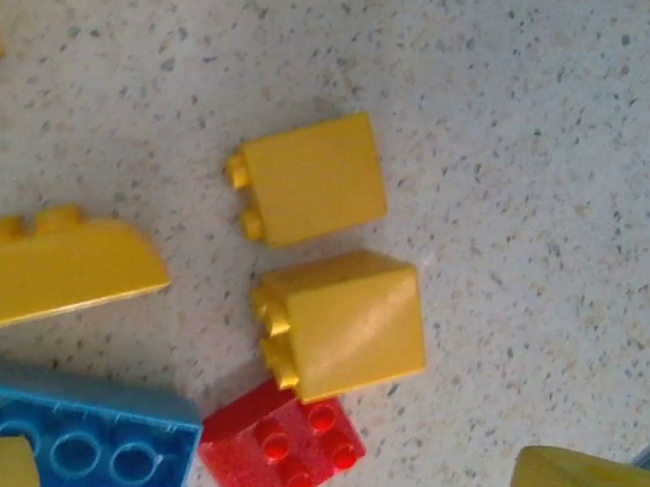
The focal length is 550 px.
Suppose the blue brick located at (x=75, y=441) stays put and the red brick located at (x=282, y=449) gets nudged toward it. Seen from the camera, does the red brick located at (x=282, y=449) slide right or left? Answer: left
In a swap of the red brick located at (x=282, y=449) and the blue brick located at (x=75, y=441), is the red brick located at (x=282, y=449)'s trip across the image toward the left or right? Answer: left
